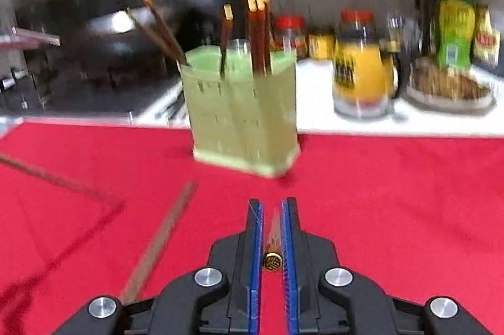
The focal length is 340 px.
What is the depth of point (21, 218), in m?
0.353
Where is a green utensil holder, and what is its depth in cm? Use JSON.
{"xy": [243, 116], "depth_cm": 40.7}
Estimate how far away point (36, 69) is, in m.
0.915
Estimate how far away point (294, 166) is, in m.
0.443
